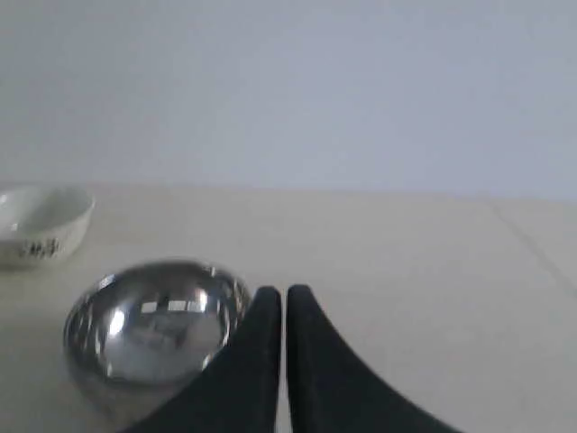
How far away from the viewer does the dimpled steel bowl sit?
About 364 millimeters from the camera.
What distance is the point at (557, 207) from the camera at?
It's about 714 millimeters away.
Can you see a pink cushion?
No
